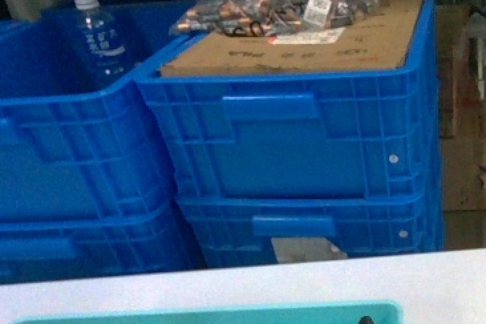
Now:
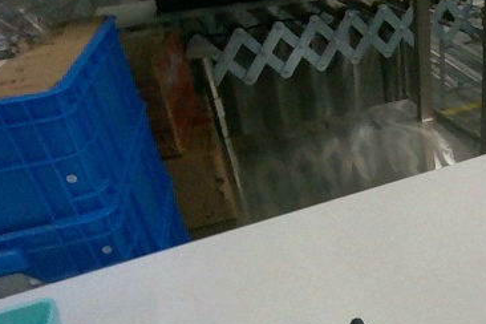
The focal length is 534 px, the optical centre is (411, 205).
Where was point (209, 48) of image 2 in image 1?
[484, 28]
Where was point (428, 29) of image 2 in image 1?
out of view
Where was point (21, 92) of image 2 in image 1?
[369, 64]
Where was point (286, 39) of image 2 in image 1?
out of view
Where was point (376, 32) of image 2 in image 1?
out of view
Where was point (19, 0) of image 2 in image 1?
out of view
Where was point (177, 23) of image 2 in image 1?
out of view
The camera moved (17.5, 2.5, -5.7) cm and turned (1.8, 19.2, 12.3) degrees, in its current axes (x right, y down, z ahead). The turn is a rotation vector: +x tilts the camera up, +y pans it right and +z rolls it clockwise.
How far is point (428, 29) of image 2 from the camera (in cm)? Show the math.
In image 1: out of view, so can't triangulate
Depth by eye: about 144.0 cm
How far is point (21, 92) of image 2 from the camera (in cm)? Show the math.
In image 1: (369, 64)
Lens distortion: small
Without the rotation = (369, 64) rotated by (-1.8, -19.2, -12.3) degrees = (148, 103)
Shift in x = 148 - 21 = 127 px
Pixels from centre = 148 - 411 = -263 px
Depth = (focal length * move right - pixels from centre * move ahead) / shift = (534 * 17.5 - (-263) * (-5.7)) / 127 = (9345 - 1499.1) / 127 = 7845.9 / 127 = 61.8 cm
